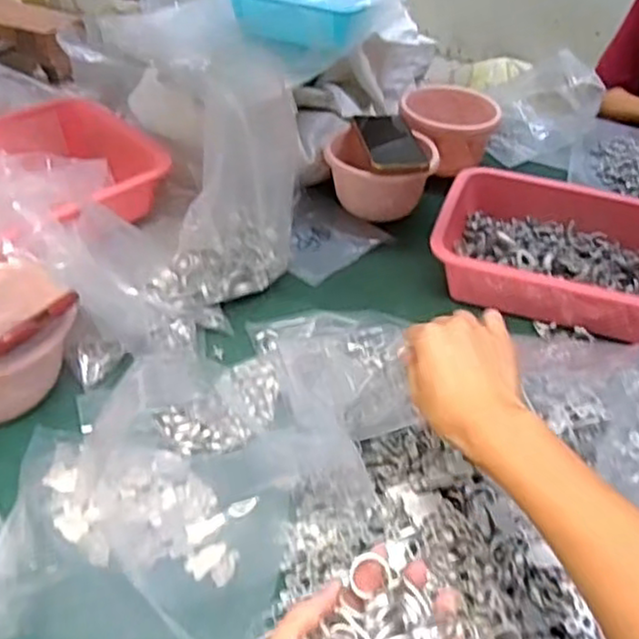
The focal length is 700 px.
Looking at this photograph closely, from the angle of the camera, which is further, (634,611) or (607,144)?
(607,144)

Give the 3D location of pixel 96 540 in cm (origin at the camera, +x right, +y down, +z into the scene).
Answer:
(-16.2, 16.0, 56.7)

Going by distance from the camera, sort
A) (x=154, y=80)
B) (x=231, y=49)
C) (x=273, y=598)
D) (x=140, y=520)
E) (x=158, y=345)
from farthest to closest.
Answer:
(x=154, y=80), (x=231, y=49), (x=158, y=345), (x=140, y=520), (x=273, y=598)

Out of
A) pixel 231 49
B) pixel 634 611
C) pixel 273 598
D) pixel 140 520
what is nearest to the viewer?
pixel 634 611

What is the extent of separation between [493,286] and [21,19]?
968 millimetres

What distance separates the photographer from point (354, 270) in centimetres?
84.4

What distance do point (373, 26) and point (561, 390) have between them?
60.5 cm

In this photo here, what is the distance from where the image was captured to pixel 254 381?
679 mm

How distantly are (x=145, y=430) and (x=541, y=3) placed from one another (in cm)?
194.4

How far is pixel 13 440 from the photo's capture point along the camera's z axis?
2.082 ft

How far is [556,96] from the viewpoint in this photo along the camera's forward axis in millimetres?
1200

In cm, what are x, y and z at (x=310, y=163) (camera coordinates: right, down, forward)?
(-1.1, -20.9, 91.7)

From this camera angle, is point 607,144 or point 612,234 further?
point 607,144

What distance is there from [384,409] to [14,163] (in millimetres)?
534

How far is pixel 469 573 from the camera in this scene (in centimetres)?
52.4

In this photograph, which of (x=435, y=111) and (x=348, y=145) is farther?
(x=435, y=111)

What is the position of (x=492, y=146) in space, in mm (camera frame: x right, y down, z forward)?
(281, -281, 1089)

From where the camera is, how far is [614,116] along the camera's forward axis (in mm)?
1226

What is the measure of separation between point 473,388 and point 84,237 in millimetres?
424

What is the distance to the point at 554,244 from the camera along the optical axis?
0.836 meters

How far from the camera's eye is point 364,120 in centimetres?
102.6

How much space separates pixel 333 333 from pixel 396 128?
0.517m

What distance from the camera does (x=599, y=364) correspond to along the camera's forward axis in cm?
64.4
